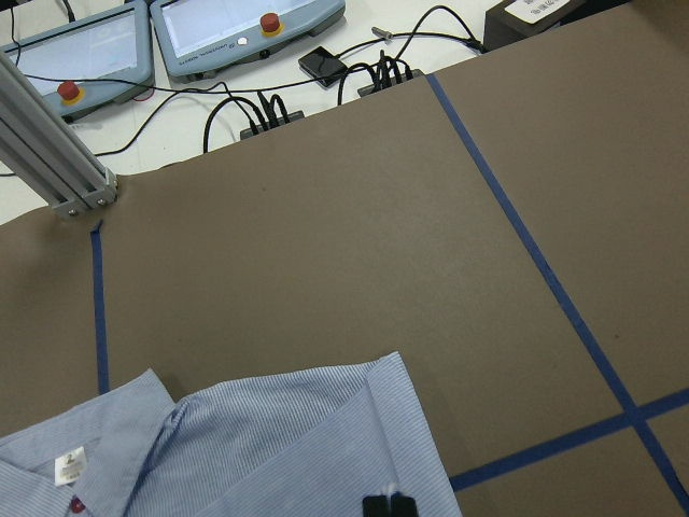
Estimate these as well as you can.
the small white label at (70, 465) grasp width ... 26 millimeters
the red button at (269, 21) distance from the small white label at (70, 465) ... 641 millimeters
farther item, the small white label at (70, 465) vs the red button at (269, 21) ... the red button
